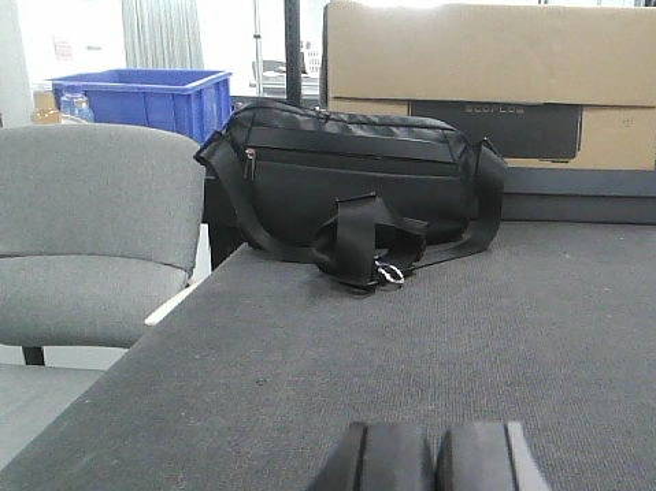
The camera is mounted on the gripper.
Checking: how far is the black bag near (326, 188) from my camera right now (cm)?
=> The camera is 77.5cm from the black bag near (326, 188).
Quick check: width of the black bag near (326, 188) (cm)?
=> It measures about 32.5cm.
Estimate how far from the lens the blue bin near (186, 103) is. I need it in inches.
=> It's 56.0in away.
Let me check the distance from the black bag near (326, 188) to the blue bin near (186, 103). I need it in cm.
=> Around 79.3cm, point to point.
